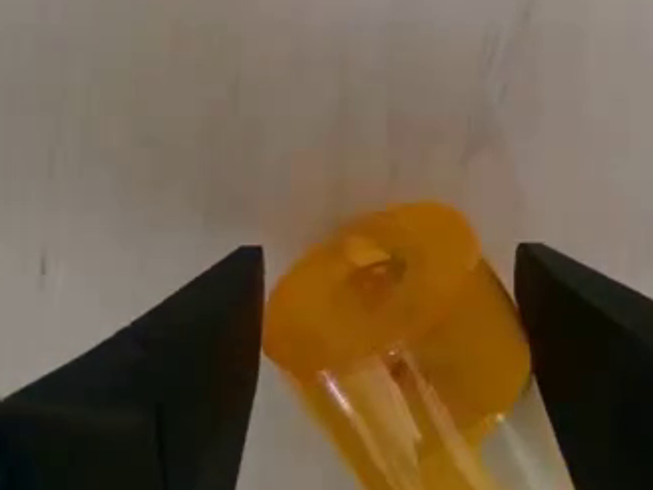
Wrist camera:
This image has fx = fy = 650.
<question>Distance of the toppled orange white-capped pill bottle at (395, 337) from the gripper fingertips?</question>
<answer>0.020 m</answer>
